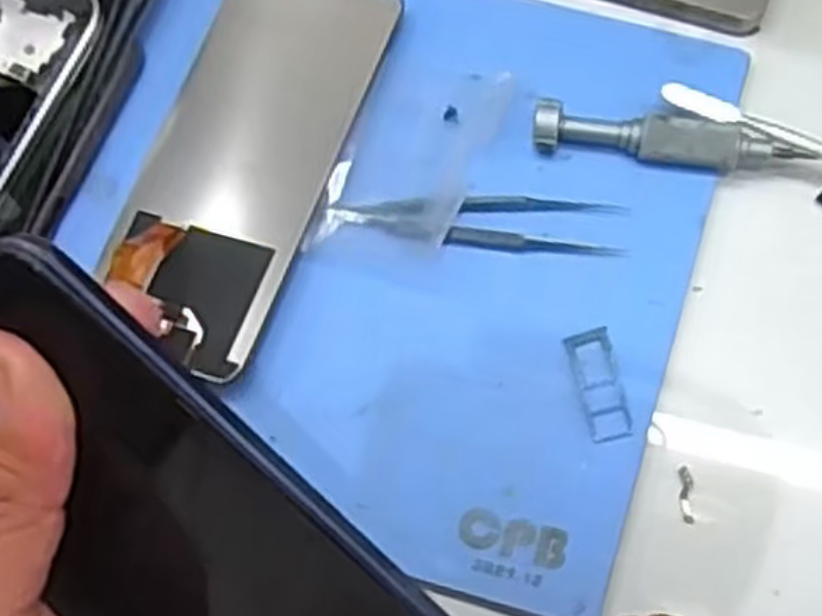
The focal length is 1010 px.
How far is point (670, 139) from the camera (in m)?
0.36
